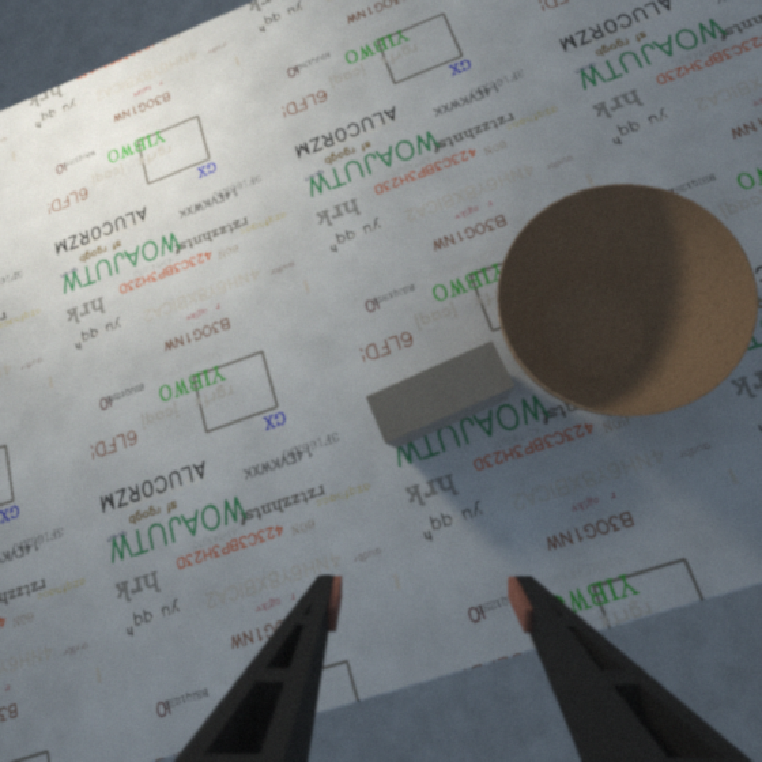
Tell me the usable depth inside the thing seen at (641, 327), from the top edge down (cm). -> 7.6
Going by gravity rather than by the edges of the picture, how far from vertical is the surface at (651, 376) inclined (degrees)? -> 39
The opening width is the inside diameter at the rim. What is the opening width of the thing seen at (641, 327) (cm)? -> 15.8
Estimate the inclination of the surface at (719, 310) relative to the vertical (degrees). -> 23
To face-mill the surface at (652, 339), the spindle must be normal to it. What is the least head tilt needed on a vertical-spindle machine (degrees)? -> 46
